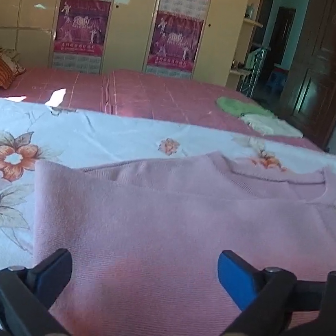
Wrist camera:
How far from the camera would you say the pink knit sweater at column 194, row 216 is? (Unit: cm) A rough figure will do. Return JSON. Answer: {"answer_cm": 24}
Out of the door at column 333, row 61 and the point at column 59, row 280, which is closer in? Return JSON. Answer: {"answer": "point at column 59, row 280"}
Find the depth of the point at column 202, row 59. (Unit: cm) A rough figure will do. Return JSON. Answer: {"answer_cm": 236}
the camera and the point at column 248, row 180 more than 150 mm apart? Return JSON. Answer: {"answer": true}
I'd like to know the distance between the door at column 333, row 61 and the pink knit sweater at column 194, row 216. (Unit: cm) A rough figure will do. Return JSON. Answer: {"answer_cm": 313}
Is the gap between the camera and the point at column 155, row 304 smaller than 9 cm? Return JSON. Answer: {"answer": false}
